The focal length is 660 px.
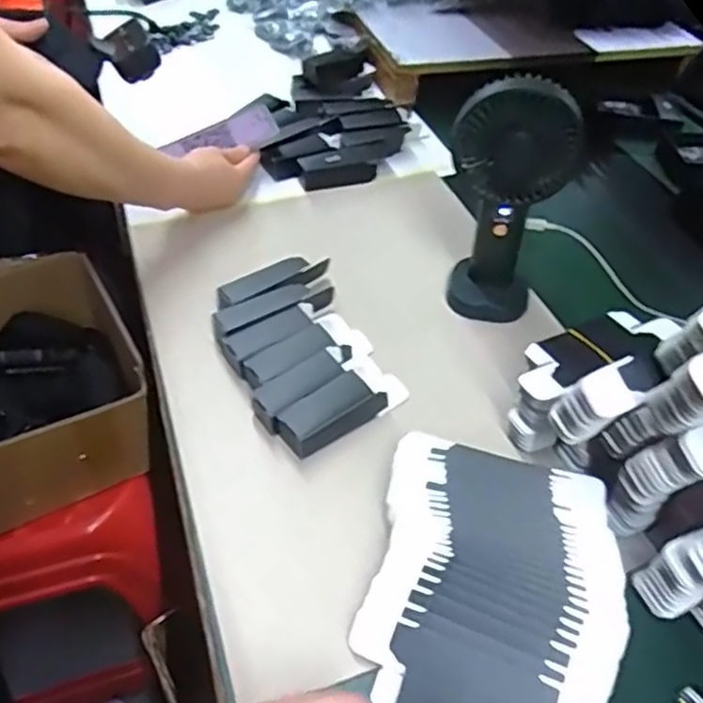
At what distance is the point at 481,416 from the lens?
0.551 metres

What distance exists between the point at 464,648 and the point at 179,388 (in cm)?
29.8

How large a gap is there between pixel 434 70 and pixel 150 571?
2.385 ft

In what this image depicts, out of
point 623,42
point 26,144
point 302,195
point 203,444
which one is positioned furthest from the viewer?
point 623,42

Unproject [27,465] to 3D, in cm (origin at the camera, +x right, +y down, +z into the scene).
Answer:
(-33.1, 11.7, 67.6)

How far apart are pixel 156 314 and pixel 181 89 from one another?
22.66 inches

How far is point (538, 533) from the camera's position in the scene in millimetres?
445

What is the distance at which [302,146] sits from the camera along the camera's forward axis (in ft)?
2.553

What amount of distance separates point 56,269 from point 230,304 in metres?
0.353

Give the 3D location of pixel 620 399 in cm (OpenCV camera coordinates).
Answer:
(17.2, 3.1, 42.4)

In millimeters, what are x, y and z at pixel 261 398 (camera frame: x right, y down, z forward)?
(-71, 37, 522)

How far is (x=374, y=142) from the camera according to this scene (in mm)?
801

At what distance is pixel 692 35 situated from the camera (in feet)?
3.232

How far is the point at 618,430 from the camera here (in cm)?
44.9

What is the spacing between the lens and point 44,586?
0.759 meters

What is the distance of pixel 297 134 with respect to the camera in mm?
792

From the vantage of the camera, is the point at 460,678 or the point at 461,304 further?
the point at 461,304

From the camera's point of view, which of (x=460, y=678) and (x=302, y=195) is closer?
(x=460, y=678)

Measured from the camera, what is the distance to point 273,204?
74.4cm

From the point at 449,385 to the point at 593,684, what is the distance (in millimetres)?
260

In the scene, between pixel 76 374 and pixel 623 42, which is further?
pixel 623 42

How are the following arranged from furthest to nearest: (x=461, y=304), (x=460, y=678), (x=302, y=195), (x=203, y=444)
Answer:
(x=302, y=195)
(x=461, y=304)
(x=203, y=444)
(x=460, y=678)

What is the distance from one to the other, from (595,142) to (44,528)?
0.858 meters
